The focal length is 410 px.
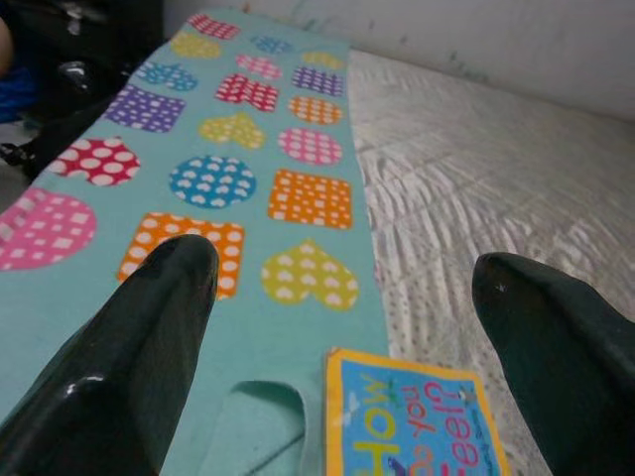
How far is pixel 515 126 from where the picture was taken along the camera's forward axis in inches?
45.53

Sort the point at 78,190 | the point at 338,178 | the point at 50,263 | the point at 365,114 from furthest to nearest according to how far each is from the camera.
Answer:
the point at 365,114, the point at 338,178, the point at 78,190, the point at 50,263

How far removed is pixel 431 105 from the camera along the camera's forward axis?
1109mm

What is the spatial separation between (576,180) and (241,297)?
888mm

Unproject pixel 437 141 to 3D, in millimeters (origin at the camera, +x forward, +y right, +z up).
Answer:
(936, 263, 231)

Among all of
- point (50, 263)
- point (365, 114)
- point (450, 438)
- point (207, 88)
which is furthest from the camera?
point (365, 114)

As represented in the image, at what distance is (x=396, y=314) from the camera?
1.673ft

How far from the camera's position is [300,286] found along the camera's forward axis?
0.506 meters

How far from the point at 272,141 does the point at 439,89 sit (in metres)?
0.712

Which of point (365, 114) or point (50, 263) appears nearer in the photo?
point (50, 263)

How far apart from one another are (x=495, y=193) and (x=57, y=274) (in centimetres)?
75.3

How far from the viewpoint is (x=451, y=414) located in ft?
1.363

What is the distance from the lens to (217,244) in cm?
52.8

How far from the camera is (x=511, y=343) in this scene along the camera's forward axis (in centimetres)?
8.7

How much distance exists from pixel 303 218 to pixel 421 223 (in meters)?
0.204

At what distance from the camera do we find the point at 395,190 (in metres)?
0.733

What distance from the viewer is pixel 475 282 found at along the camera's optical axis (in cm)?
10.3

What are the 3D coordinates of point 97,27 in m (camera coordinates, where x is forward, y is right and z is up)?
(1.001, -0.571, 0.538)

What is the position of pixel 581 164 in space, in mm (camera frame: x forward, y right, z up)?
(1061, 681, 202)

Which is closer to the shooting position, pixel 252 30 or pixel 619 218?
pixel 619 218

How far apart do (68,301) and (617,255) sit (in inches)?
34.72

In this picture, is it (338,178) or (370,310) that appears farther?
(338,178)
